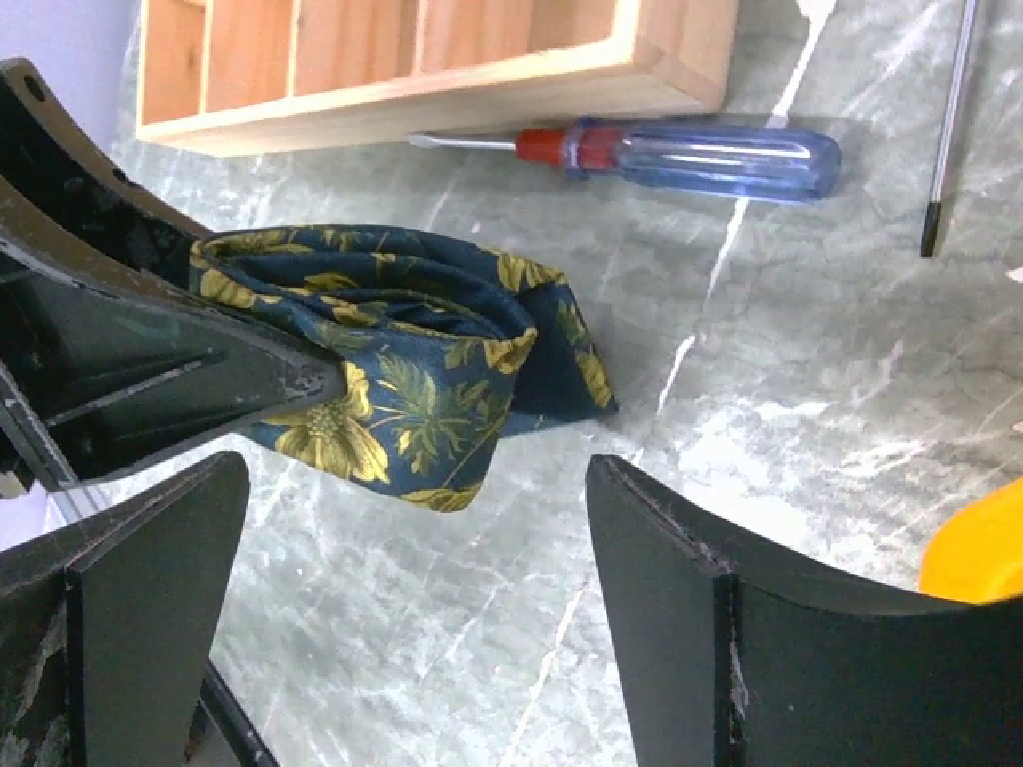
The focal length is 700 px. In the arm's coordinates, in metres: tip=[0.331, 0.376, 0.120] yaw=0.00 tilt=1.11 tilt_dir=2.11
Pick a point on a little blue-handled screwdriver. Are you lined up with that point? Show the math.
Little blue-handled screwdriver: at (761, 163)
Spot straight below the gripper: (668, 440)
Error right in the image ~ 0.038 m
Error up in the image ~ 0.076 m
Image right, in the arm's axes = (cos(yaw), sin(yaw)) = (cos(0.00), sin(0.00)) = (1.000, 0.000)
Image up, in the arm's axes = (-sin(yaw), cos(yaw)) = (0.000, 1.000)
Move = error right * image right + error up * image up = 0.038 * (1.000, 0.000) + 0.076 * (0.000, 1.000) = (0.038, 0.076) m
New position = tip + move = (0.331, 0.376) + (0.038, 0.076) = (0.369, 0.452) m
Length of the move = sqrt(0.038**2 + 0.076**2) = 0.085 m
Lined up (within 0.02 m)? 0.085 >= 0.02, so no
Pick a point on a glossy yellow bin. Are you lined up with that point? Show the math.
Glossy yellow bin: at (1020, 544)
Spot straight below the gripper: (668, 440)
Error right in the image ~ 0.096 m
Error up in the image ~ -0.009 m
Image right, in the arm's axes = (cos(yaw), sin(yaw)) = (cos(0.00), sin(0.00)) = (1.000, 0.000)
Image up, in the arm's axes = (-sin(yaw), cos(yaw)) = (0.000, 1.000)
Move = error right * image right + error up * image up = 0.096 * (1.000, 0.000) + (-0.009) * (0.000, 1.000) = (0.096, -0.009) m
New position = tip + move = (0.331, 0.376) + (0.096, -0.009) = (0.427, 0.367) m
Length of the move = sqrt(0.096**2 + (-0.009)**2) = 0.096 m
Lined up (within 0.02 m)? 0.096 >= 0.02, so no
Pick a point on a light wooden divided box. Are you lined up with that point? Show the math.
Light wooden divided box: at (243, 64)
Spot straight below the gripper: (668, 440)
Error right in the image ~ -0.196 m
Error up in the image ~ 0.173 m
Image right, in the arm's axes = (cos(yaw), sin(yaw)) = (cos(0.00), sin(0.00)) = (1.000, 0.000)
Image up, in the arm's axes = (-sin(yaw), cos(yaw)) = (0.000, 1.000)
Move = error right * image right + error up * image up = -0.196 * (1.000, 0.000) + 0.173 * (0.000, 1.000) = (-0.196, 0.173) m
New position = tip + move = (0.331, 0.376) + (-0.196, 0.173) = (0.135, 0.549) m
Length of the move = sqrt((-0.196)**2 + 0.173**2) = 0.261 m
Lined up (within 0.02 m)? 0.261 >= 0.02, so no
